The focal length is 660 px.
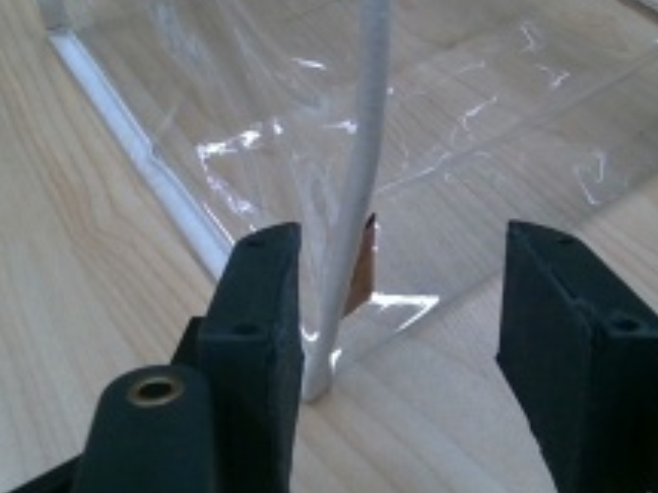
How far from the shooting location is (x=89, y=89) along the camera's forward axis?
270mm

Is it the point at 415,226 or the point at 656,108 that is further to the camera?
the point at 656,108

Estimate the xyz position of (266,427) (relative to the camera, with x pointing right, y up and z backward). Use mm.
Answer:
(-7, -20, -74)

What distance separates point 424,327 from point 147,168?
0.118 metres

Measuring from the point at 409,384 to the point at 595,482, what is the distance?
126mm

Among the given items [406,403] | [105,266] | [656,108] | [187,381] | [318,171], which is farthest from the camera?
[656,108]

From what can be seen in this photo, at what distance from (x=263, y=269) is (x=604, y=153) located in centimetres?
21.0

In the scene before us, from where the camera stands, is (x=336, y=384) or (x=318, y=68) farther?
(x=318, y=68)

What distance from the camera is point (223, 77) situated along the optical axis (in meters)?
0.276

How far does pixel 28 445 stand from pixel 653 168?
23.7 cm

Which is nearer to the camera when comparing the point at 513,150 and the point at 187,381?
the point at 187,381

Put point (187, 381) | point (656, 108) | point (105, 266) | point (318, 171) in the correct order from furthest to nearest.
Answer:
point (656, 108), point (318, 171), point (105, 266), point (187, 381)

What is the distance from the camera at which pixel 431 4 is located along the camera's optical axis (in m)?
0.308

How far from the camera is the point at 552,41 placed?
294 millimetres

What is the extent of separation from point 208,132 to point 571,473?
0.687 ft

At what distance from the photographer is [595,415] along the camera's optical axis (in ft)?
0.241

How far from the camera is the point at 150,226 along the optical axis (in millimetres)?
234

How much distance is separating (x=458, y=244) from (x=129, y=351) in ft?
0.376

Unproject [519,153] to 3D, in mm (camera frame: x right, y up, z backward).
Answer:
(75, 36, -256)

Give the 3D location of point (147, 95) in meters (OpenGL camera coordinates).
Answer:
(-0.074, 0.062, -0.271)

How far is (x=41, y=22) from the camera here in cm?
29.6

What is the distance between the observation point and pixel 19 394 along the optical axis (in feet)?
0.652

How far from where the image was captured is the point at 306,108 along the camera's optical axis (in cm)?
26.4
